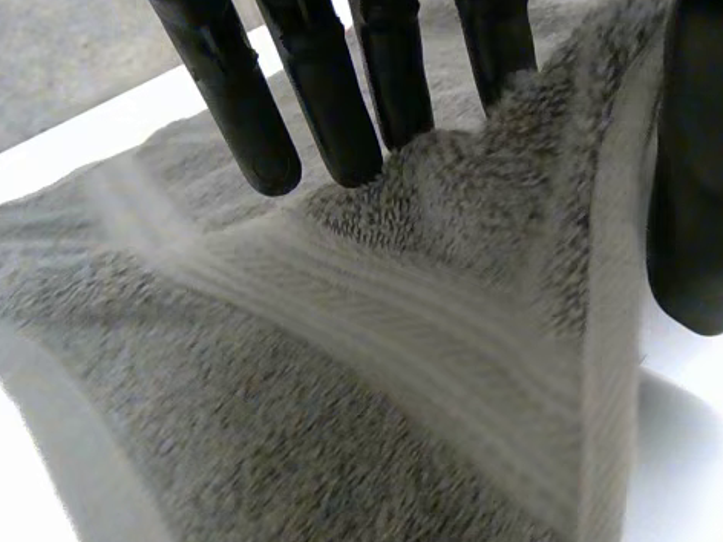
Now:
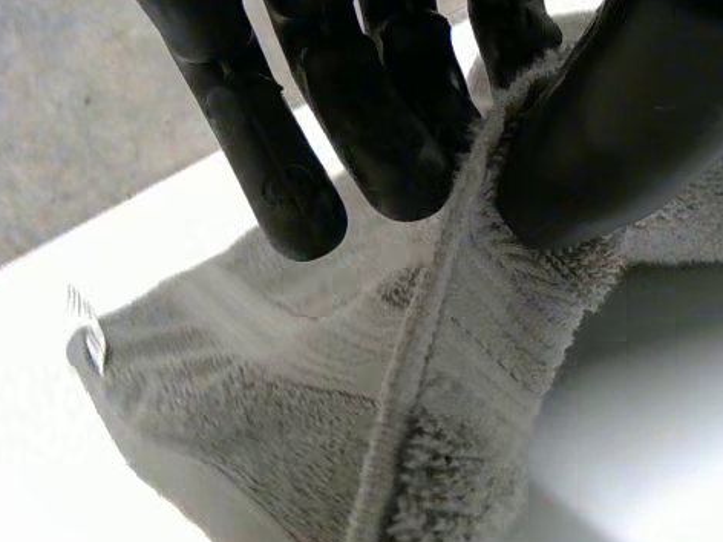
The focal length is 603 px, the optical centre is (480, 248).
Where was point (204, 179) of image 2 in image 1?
[129, 110]
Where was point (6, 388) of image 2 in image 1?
out of view
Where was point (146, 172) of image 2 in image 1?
[63, 103]
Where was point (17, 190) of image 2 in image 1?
out of view
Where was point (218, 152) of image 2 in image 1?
[147, 82]
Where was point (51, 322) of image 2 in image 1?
out of view
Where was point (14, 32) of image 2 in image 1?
out of view
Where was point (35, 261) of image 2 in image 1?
out of view
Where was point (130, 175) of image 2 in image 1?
[44, 106]
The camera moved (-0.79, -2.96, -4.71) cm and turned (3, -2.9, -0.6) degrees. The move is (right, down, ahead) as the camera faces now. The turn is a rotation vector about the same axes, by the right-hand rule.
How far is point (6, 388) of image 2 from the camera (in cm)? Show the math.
In image 1: out of view, so can't triangulate
Estimated depth: about 38.9 cm
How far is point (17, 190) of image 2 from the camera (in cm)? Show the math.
In image 1: out of view, so can't triangulate
Estimated depth: about 56.3 cm
